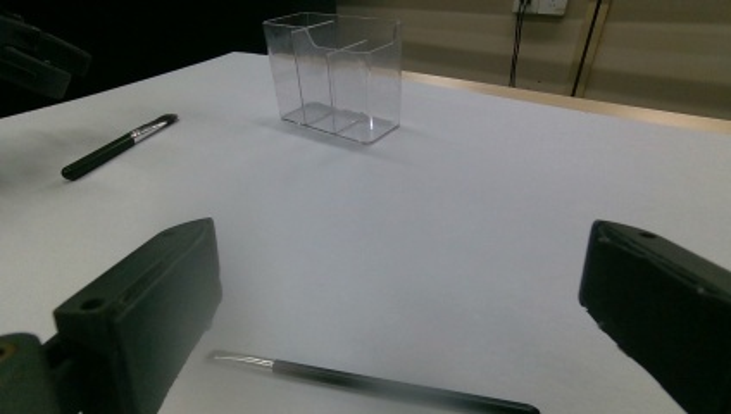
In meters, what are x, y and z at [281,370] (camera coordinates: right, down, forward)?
(-0.039, 0.077, 0.175)

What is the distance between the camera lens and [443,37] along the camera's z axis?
149.2 centimetres

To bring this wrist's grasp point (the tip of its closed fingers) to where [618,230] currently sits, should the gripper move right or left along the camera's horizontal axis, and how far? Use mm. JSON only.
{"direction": "right", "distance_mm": 45}

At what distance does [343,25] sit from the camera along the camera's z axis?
372 millimetres

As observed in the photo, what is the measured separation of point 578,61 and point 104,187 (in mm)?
1459

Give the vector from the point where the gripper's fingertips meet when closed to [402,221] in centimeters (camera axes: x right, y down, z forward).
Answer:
(1.7, 0.4, 14.9)

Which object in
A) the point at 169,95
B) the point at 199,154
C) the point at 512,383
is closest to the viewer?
the point at 512,383

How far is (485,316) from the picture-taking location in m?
0.195

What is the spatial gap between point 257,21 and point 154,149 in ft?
2.840

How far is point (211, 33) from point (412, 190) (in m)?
0.916

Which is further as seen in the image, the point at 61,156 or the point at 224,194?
the point at 61,156

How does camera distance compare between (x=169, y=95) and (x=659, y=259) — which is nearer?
(x=659, y=259)

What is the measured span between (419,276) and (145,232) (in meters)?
0.196

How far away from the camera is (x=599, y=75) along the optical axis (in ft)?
4.209

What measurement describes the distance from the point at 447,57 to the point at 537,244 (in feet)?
4.788

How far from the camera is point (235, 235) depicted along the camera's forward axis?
258 millimetres

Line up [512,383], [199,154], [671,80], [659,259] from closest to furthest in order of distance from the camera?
[659,259] → [512,383] → [199,154] → [671,80]

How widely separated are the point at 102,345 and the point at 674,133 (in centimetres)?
44.4

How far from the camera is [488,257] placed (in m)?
0.229

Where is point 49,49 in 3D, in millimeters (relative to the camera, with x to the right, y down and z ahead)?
(-297, -148, 350)

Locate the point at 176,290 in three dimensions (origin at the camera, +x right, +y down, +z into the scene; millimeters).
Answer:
(-35, 16, 70)

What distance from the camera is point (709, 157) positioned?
0.308 m

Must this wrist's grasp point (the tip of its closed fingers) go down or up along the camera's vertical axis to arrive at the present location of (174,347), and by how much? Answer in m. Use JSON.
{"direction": "down", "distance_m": 0.020}

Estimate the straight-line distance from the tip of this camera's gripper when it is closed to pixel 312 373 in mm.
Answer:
99

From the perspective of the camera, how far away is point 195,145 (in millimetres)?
375

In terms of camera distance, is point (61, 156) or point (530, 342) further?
point (61, 156)

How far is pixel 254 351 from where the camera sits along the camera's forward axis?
0.185 meters
